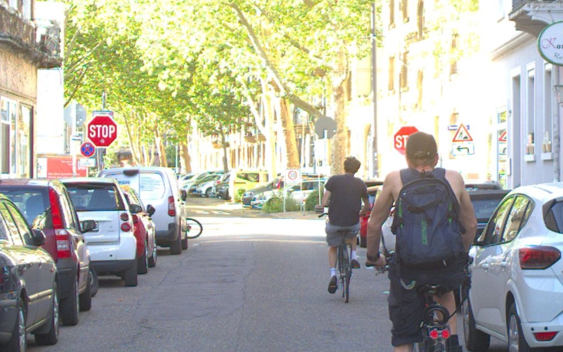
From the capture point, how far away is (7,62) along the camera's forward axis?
4303 centimetres

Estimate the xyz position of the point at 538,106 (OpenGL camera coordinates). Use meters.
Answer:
(6.05, 1.63, -45.79)

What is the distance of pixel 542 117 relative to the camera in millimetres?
43394

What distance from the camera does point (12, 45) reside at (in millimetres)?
43385

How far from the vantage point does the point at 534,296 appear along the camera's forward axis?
14502mm

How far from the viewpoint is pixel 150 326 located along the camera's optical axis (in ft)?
65.9

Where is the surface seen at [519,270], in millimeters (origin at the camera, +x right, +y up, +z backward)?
(1857, -732, -15129)

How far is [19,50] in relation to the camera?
144ft

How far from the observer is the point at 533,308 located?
47.6 feet

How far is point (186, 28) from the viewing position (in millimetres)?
79827

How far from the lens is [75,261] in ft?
64.7
